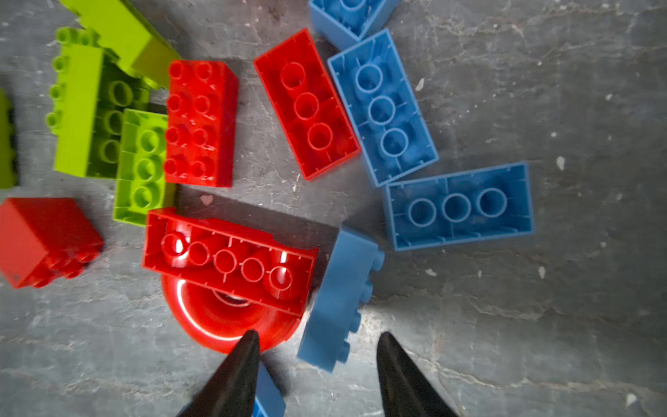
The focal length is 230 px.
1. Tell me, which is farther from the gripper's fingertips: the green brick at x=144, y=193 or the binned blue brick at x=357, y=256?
The green brick
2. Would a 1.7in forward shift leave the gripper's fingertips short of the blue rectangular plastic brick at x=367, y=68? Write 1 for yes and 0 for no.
1
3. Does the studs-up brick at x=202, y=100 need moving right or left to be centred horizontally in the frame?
Right
